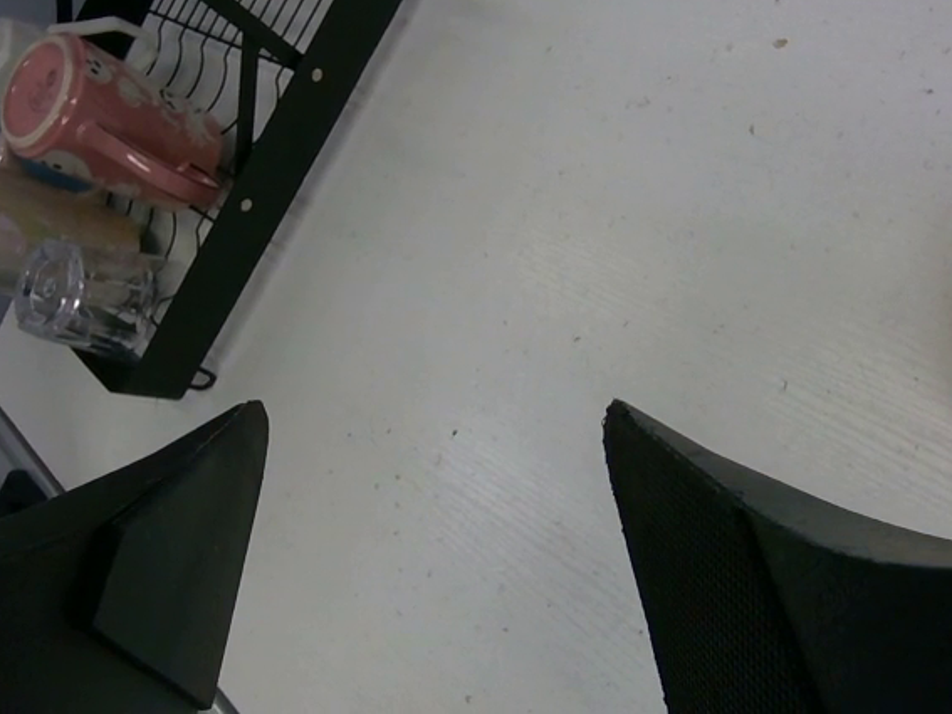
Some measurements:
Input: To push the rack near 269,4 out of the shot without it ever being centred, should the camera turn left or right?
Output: right
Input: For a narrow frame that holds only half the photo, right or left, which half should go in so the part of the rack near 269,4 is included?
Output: left
